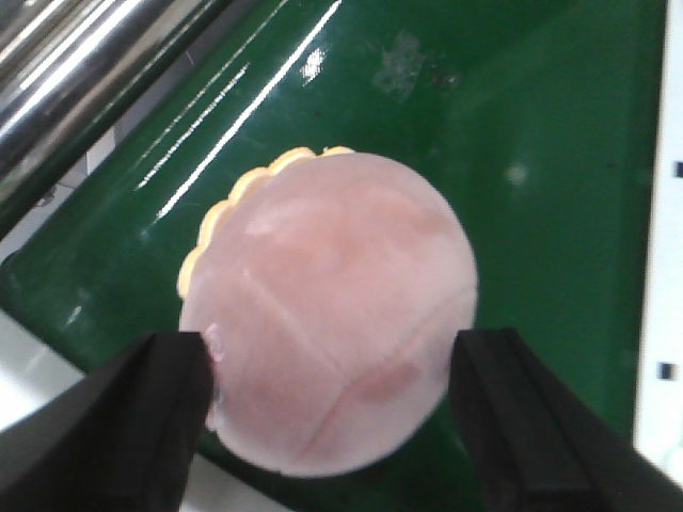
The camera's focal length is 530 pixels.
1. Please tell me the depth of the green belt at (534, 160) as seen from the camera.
253 millimeters
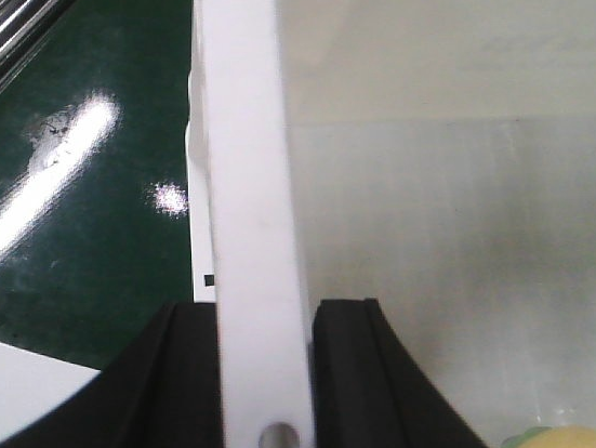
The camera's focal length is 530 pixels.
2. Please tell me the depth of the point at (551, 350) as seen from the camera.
332 millimeters
